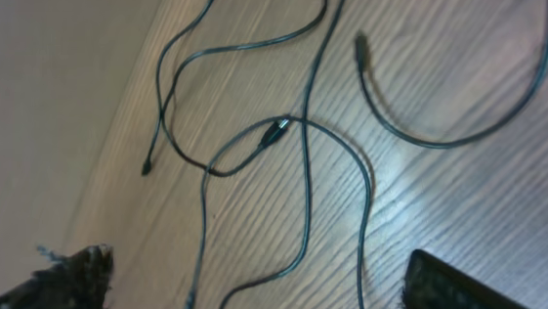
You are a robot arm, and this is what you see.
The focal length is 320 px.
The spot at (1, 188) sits 43 centimetres from the camera.
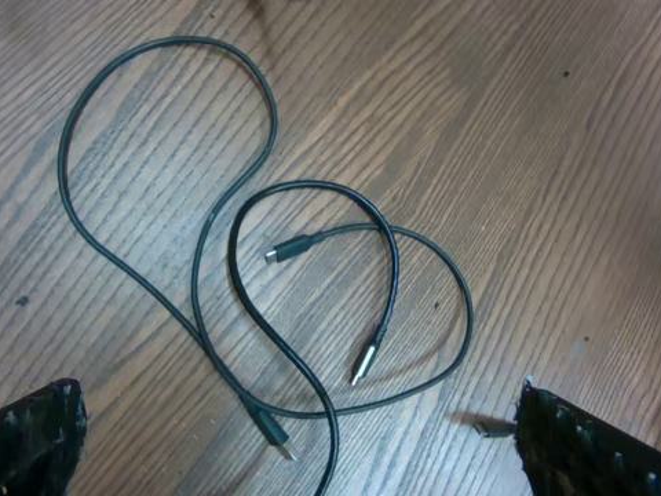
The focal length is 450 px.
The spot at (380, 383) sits 30 centimetres from the camera.
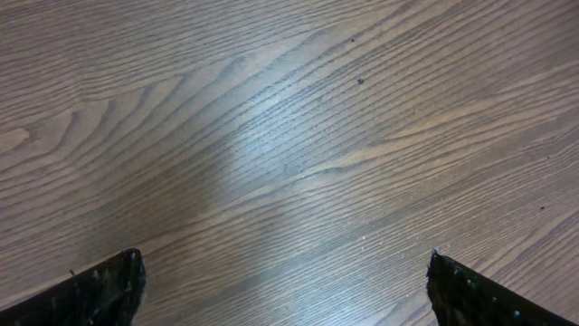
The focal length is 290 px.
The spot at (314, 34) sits 28 centimetres from the camera.
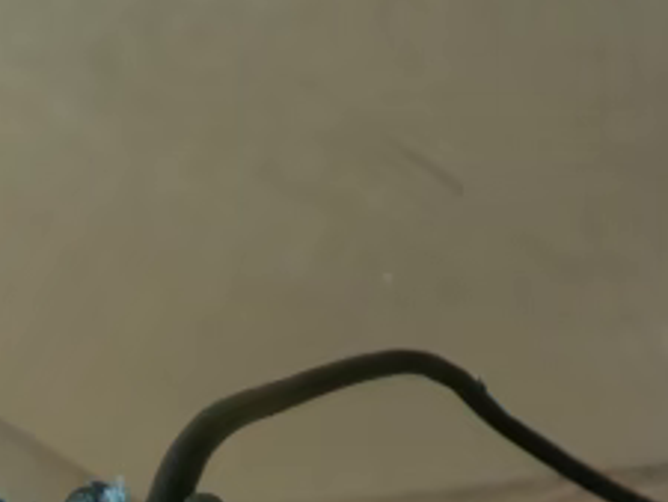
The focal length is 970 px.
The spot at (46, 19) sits 45 centimetres from the camera.
